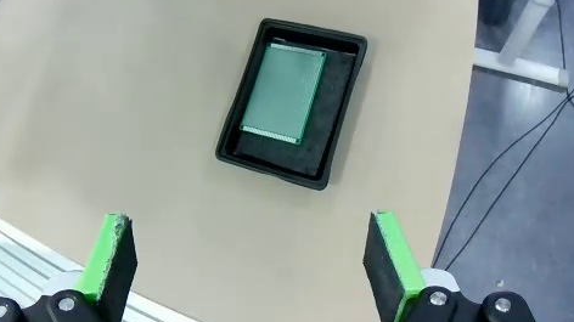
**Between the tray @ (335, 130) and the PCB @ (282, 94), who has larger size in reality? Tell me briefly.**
Setting the tray @ (335, 130) against the PCB @ (282, 94), the bigger one is the tray.

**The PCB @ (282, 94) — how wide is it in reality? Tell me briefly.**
The width of the PCB @ (282, 94) is 7.8 centimetres.

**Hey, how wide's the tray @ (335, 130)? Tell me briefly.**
The real width of the tray @ (335, 130) is roughly 13.0 centimetres.

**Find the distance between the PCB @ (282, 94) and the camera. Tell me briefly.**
The PCB @ (282, 94) appears at a camera distance of 53.1 centimetres.

